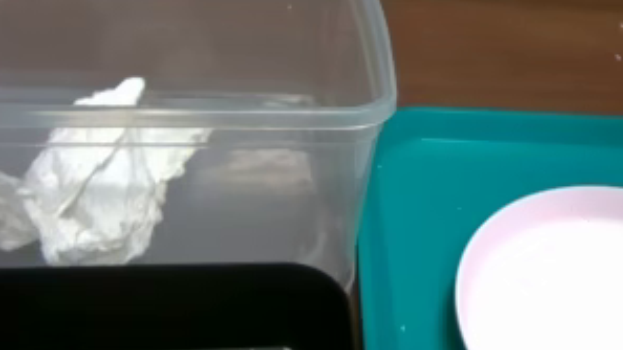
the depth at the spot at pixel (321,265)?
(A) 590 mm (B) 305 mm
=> (B) 305 mm
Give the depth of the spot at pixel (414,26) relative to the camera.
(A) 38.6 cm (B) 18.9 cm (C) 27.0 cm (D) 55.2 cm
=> (D) 55.2 cm
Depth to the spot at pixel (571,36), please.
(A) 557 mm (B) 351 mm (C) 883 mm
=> (A) 557 mm
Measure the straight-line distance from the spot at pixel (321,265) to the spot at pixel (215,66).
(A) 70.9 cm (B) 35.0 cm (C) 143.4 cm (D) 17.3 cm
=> (D) 17.3 cm
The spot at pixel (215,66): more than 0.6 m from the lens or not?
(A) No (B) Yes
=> (A) No
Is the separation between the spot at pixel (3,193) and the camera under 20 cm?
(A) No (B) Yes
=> (A) No
